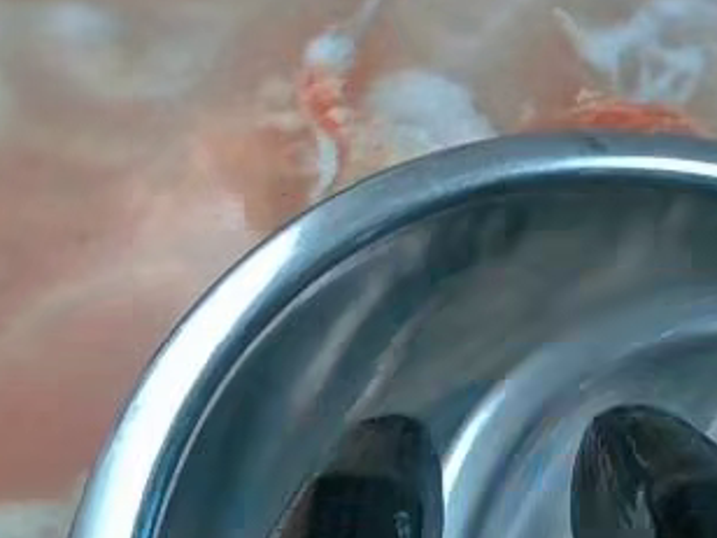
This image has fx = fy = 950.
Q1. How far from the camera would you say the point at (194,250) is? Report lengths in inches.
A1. It's about 8.0 in away.

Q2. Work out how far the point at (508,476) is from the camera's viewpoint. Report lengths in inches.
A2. Close to 5.2 in.

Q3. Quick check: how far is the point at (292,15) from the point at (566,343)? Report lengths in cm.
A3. Around 14.6 cm.

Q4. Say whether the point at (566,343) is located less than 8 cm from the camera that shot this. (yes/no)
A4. no

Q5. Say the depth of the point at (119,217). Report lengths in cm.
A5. Maybe 20.8 cm.

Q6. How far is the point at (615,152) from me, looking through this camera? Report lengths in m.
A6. Maybe 0.171 m.

